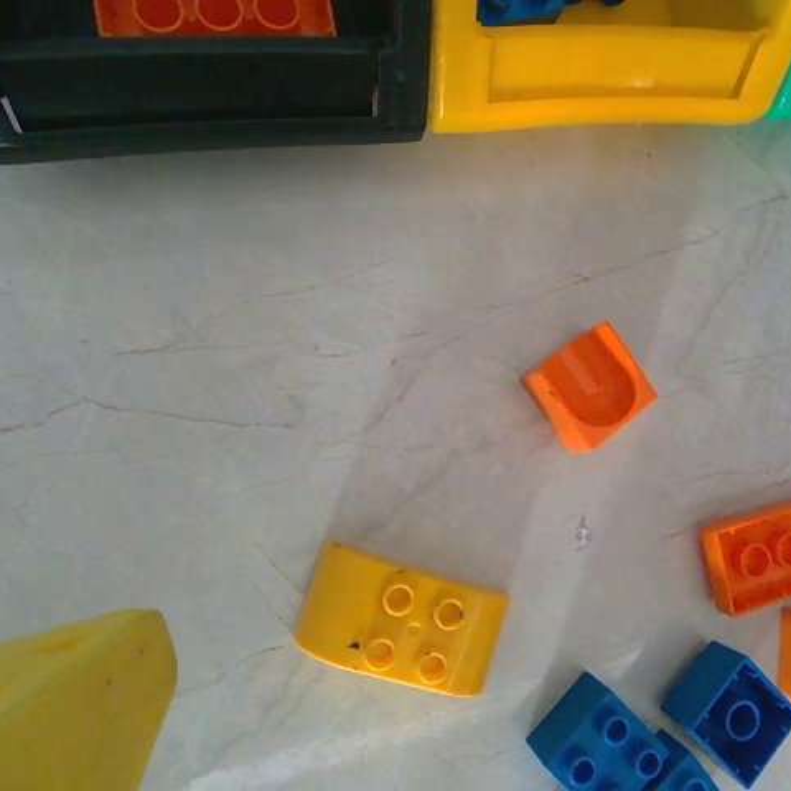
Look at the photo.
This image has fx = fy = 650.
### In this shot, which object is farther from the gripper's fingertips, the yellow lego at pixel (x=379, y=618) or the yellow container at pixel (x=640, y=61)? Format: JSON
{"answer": "yellow container"}

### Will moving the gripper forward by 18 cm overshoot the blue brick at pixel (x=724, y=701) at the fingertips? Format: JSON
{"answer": true}

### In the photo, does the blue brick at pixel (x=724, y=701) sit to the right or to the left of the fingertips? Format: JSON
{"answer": "right"}

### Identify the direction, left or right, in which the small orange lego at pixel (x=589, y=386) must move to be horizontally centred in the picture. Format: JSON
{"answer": "left"}

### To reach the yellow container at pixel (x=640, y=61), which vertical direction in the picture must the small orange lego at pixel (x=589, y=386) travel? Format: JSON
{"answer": "up"}

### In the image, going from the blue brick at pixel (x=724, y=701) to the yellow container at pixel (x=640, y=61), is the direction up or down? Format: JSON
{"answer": "up"}

